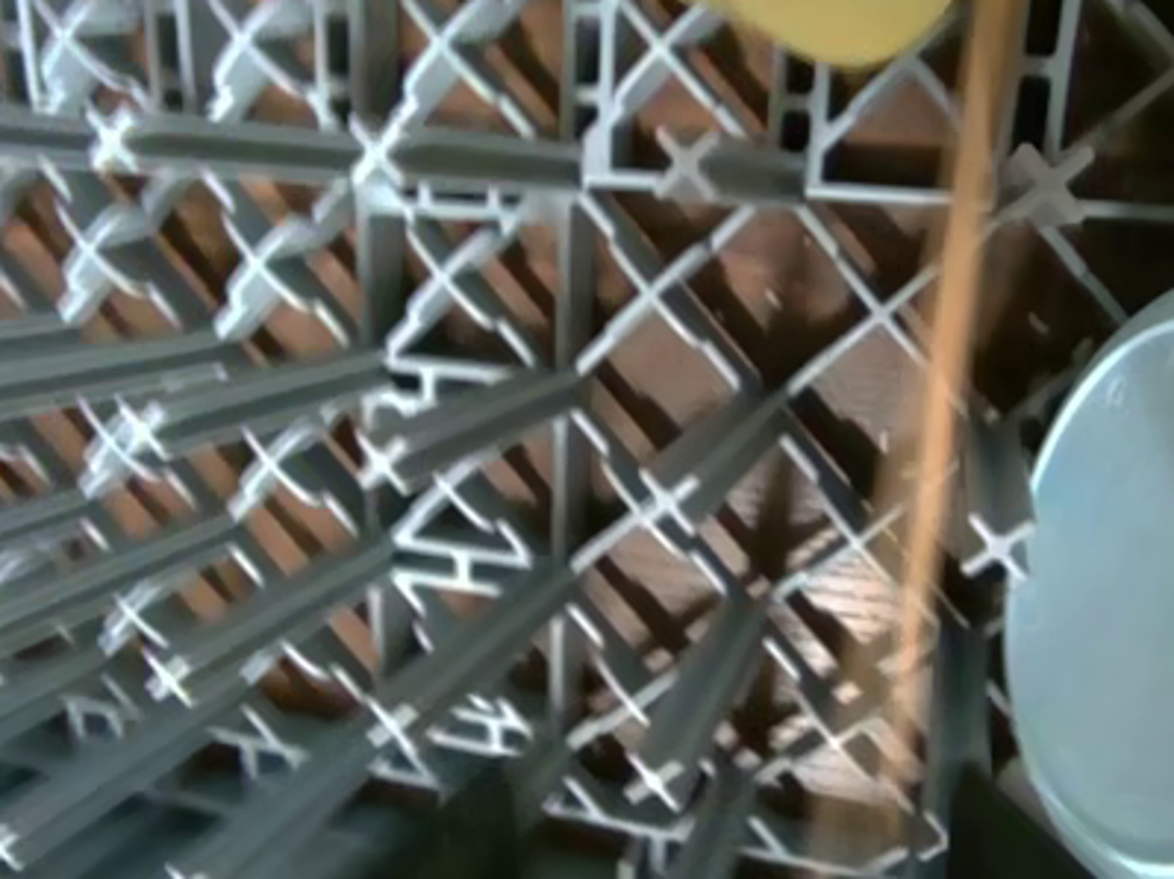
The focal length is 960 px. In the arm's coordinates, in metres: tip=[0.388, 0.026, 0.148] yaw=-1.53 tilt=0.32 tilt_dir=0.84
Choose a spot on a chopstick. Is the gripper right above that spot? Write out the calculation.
Chopstick: at (951, 386)
Going straight down, the gripper lands at: (850, 482)
Gap right in the picture ≈ 0.022 m
Gap up in the picture ≈ 0.024 m
Picture right, in the arm's axes = (cos(yaw), sin(yaw)) = (cos(-1.53), sin(-1.53)) = (0.041, -0.999)
Picture up, in the arm's axes = (-sin(yaw), cos(yaw)) = (0.999, 0.041)
Move = gap right * picture right + gap up * picture up = 0.022 * (0.041, -0.999) + 0.024 * (0.999, 0.041) = (0.025, -0.021) m
Goal = tip + move = (0.388, 0.026) + (0.025, -0.021) = (0.413, 0.005) m
Distance to move = sqrt(0.025^2 + (-0.021)^2) = 0.033 m
Lined up (within 0.02 m)? 0.033 >= 0.02, so no
